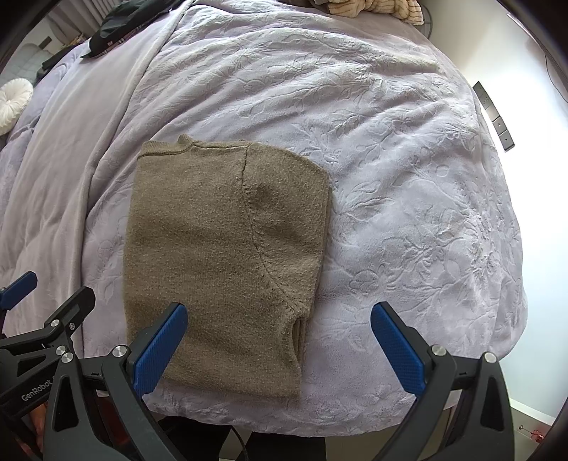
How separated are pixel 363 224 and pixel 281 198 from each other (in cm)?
9.1

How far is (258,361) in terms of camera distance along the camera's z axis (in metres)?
0.184

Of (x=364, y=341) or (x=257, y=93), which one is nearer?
(x=364, y=341)

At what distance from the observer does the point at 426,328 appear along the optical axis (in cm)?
19.3

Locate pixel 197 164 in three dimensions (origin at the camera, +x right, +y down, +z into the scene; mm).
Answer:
(-95, -91, 231)

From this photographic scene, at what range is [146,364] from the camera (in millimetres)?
63

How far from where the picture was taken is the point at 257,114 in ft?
0.788

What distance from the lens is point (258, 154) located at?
0.229 m

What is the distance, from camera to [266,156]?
228 mm

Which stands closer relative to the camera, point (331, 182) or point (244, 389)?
point (244, 389)

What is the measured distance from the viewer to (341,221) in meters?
0.223

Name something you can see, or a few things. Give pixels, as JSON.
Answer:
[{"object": "dark strip", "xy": [495, 116]}]

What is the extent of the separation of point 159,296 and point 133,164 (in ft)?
0.633

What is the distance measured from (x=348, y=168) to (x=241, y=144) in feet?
0.414

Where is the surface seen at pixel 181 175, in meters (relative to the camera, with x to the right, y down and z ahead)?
(-0.112, -0.077, 0.227)

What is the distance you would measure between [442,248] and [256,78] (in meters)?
0.334

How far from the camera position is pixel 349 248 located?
0.218 m
